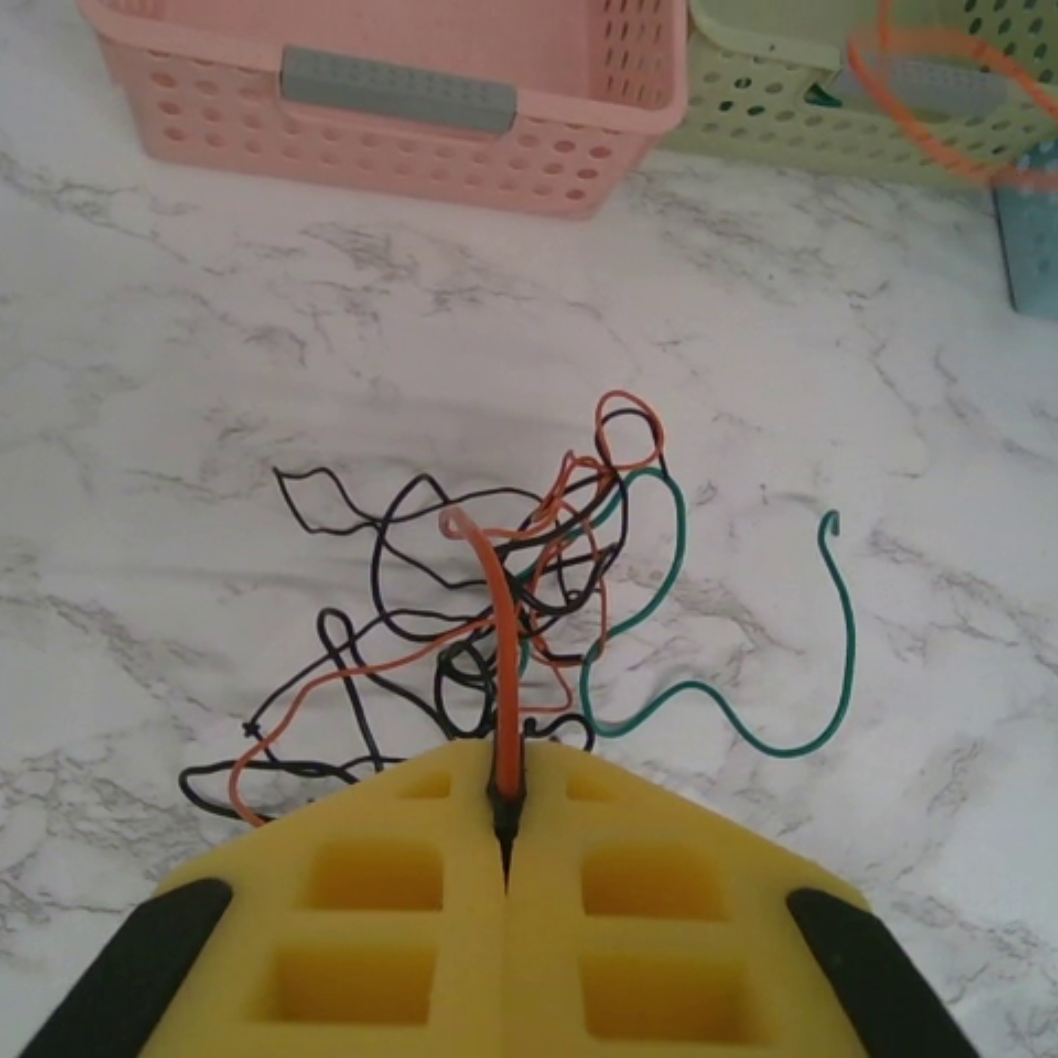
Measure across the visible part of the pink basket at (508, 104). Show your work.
Real size ≈ 20.2 cm
Opposite edges: (133, 109), (684, 109)
Apparent size = 684 - 133 = 551 px
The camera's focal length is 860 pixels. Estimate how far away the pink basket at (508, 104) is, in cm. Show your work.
Depth = focal length × real size / apparent size = 860 × 20.2 / 551 = 31.5 cm
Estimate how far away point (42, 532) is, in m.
0.305
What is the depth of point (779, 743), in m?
0.352
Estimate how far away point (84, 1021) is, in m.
0.051
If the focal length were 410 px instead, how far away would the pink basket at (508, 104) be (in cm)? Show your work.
Depth = focal length × real size / apparent size = 410 × 20.2 / 551 = 15.0 cm
